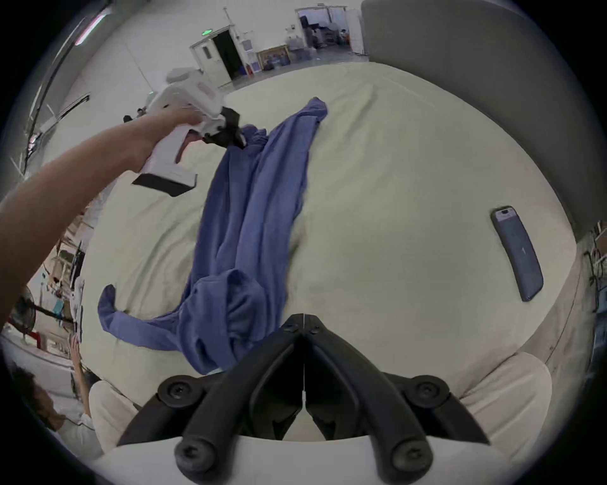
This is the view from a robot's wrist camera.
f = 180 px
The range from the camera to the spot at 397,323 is 160 mm.
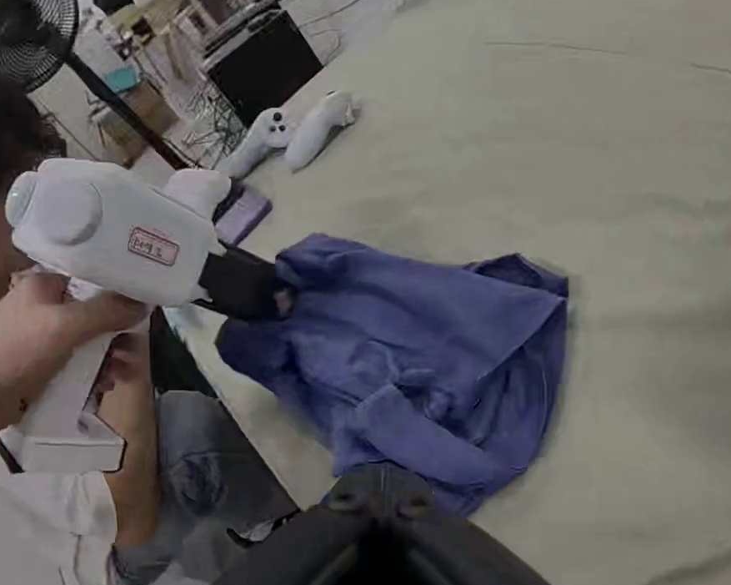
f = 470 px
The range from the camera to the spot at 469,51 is 608 mm.
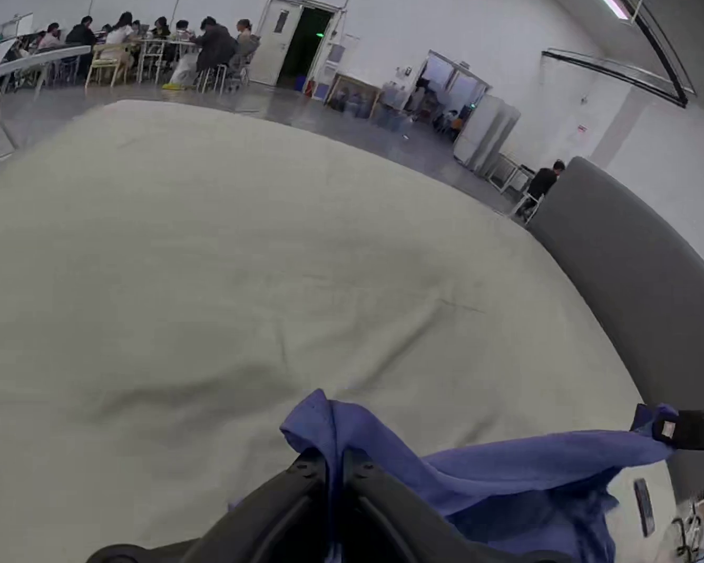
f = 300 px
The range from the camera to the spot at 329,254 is 482 mm.
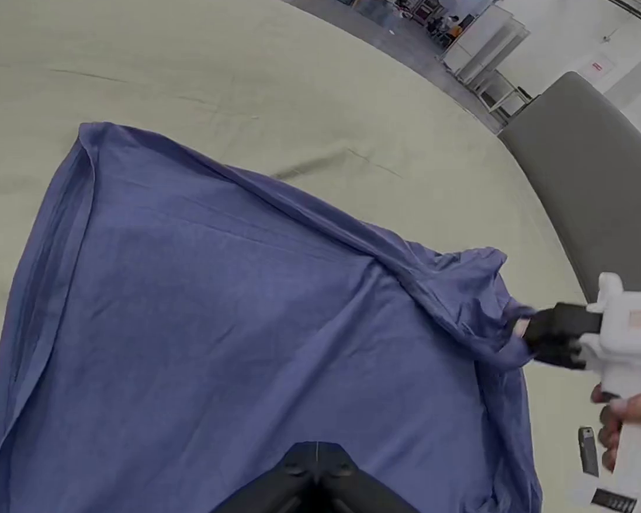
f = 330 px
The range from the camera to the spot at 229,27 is 574 mm.
